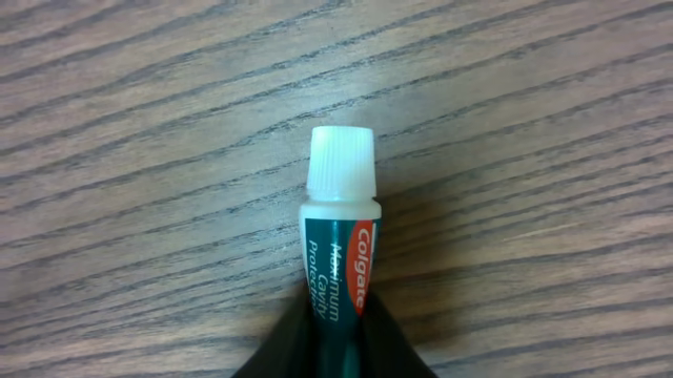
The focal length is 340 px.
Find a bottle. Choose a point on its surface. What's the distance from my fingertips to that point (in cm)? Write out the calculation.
Where the fingertips would meet: pixel (332, 312), depth ≈ 9.5 cm
Bottle: pixel (340, 213), depth ≈ 7.6 cm
Ahead = object depth − fingertip depth = 7.6 − 9.5 = -1.9 cm
Right of the fingertips ≈ 0.2 cm
Down from the fingertips ≈ -2.9 cm
Total distance = √(ahead² + right² + down²) = √((-1.9)² + 0.2² + (-2.9)²) = 3.5 cm
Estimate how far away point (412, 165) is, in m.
0.100
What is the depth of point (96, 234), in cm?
10.4
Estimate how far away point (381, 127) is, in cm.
10.1
